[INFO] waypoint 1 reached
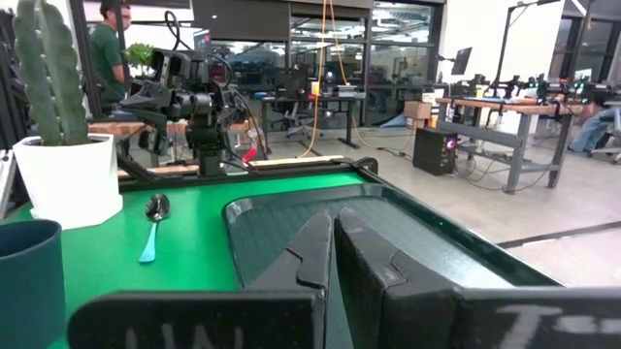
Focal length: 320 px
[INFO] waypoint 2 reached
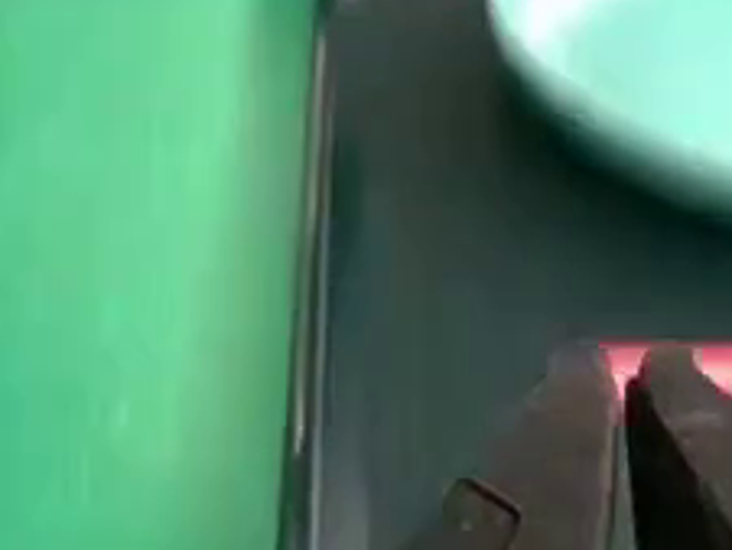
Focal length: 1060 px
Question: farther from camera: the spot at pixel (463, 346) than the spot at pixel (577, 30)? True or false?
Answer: False

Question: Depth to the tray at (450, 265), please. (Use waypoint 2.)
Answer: 0.36 meters

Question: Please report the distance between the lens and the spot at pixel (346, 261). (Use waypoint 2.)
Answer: 0.37 meters

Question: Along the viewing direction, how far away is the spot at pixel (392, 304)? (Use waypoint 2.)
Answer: 0.35 meters

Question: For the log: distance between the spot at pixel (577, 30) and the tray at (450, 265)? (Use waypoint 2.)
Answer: 0.16 meters

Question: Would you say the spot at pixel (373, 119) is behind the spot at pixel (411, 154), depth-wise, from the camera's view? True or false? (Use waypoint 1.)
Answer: True

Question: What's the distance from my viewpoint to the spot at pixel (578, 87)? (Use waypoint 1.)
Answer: 3.22 meters

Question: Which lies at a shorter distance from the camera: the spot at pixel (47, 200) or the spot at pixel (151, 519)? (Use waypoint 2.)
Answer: The spot at pixel (151, 519)

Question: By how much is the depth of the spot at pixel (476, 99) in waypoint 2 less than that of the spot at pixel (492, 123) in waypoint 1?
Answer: 3.30 meters

